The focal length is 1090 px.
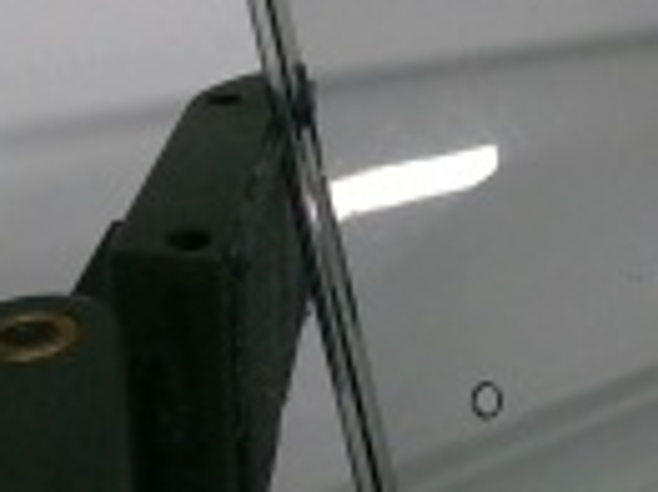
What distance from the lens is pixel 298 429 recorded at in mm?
136

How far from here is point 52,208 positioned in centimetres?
14.5

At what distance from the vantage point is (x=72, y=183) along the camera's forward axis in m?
0.147

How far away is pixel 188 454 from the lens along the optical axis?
0.263ft

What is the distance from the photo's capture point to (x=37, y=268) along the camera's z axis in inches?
5.52

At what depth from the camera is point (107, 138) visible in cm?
15.2
